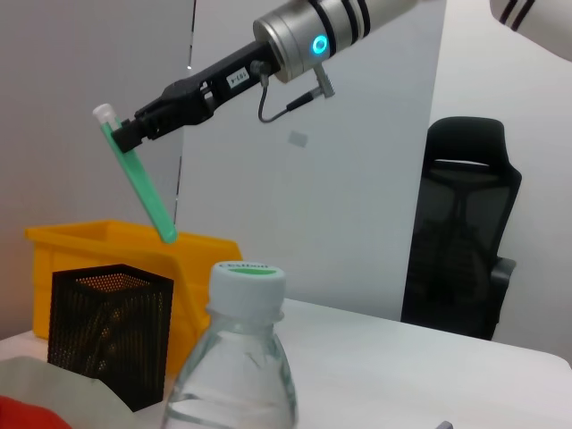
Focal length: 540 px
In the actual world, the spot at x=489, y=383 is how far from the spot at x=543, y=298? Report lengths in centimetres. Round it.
It's about 198 cm.
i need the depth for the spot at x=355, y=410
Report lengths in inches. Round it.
It's 20 in away.
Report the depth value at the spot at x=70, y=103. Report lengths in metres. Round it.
0.67 m.
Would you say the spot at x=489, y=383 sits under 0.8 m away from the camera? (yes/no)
Yes
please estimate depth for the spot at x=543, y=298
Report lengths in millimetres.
The camera is 2364 mm from the spot at x=543, y=298.
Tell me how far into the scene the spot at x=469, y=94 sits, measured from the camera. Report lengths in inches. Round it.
Close to 92 in.
